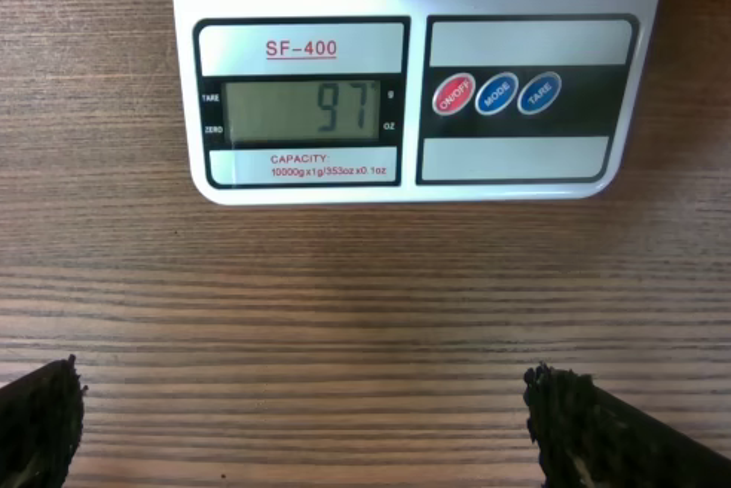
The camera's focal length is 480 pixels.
[INFO] width across the display at (306, 110): 1.9 cm.
[INFO] max dimension of the display at (306, 110): 5.0 cm.
[INFO] straight-line distance the scale at (395, 79) to the display at (306, 110): 3.1 cm.
